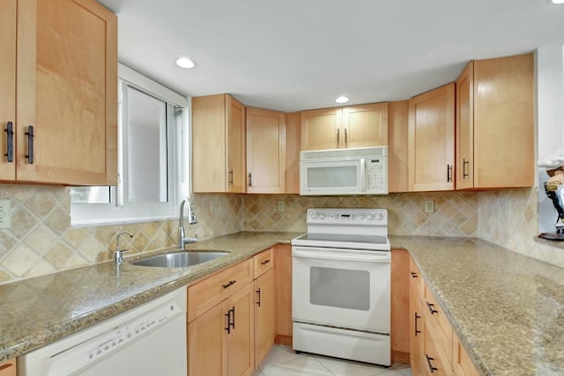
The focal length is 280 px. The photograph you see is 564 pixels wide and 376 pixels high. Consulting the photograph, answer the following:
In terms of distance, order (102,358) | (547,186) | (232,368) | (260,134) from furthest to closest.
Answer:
(260,134) → (232,368) → (547,186) → (102,358)

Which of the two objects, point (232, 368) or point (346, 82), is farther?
point (346, 82)

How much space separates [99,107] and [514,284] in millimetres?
1920

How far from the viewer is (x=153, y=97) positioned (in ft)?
6.99

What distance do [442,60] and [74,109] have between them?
1.95 m

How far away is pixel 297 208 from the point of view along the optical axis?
299cm

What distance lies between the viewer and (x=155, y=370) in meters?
1.10

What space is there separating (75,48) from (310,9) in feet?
3.27

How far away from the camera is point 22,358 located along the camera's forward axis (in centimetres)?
71

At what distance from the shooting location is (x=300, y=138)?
8.90 ft

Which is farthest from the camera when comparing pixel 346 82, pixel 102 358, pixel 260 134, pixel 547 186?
pixel 260 134

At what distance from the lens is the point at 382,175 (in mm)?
2324

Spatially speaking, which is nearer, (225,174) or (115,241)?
(115,241)

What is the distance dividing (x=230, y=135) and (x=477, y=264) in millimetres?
1916

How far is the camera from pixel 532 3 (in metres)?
1.22

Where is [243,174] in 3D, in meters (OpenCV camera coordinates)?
(-0.35, -0.12, 2.59)

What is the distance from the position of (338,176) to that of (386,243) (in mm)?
676

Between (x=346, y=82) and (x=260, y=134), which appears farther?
(x=260, y=134)

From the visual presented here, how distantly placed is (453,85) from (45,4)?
90.8 inches

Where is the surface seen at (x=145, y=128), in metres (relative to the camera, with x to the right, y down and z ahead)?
(-0.98, -0.42, 2.08)

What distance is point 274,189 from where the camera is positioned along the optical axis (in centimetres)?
269

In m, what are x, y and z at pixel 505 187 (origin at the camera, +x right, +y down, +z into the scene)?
(1.36, 0.00, 1.68)

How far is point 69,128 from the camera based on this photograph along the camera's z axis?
1157 mm
